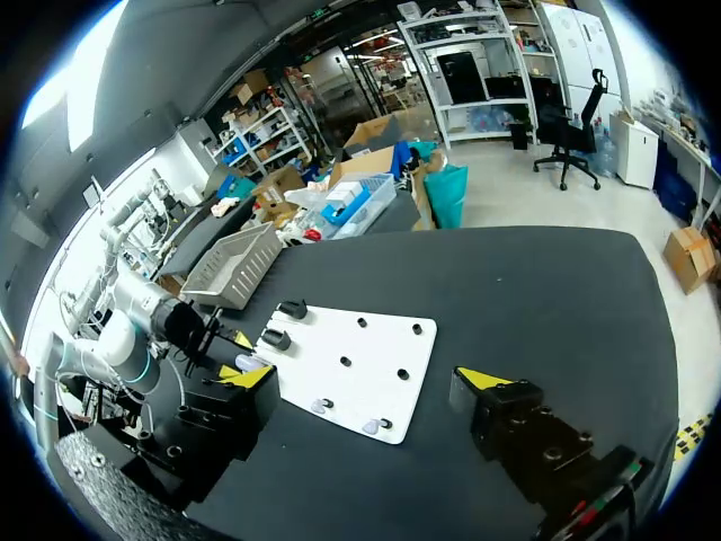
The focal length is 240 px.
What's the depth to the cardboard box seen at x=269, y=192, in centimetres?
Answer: Its depth is about 259.5 centimetres.
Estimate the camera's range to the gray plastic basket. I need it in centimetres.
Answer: 67.6 centimetres.
